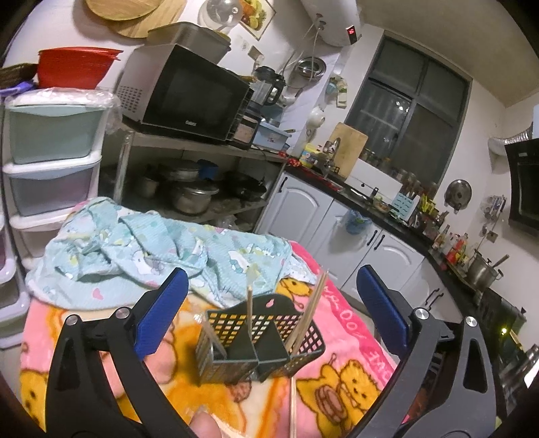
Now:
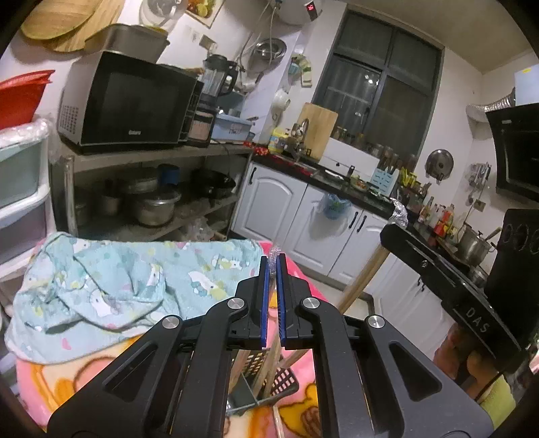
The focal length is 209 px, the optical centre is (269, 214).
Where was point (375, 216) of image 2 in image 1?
[393, 236]
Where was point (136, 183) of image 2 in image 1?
[178, 171]
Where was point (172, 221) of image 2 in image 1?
[205, 213]
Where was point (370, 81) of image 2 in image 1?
[400, 108]
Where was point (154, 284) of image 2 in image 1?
[198, 254]
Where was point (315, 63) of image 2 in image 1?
[351, 86]
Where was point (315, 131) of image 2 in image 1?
[344, 151]
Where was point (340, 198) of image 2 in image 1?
[362, 216]
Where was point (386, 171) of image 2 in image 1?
[407, 197]
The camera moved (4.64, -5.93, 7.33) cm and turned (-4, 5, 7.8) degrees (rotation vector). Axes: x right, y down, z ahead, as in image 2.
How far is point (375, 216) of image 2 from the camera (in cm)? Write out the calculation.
Match in image 1: (393, 236)
Lens distortion: too large to triangulate
Depth by eye ≈ 124.9 cm
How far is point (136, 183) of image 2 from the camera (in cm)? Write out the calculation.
Match in image 1: (178, 171)
Lens distortion: too large to triangulate
Depth by eye ≈ 72.3 cm
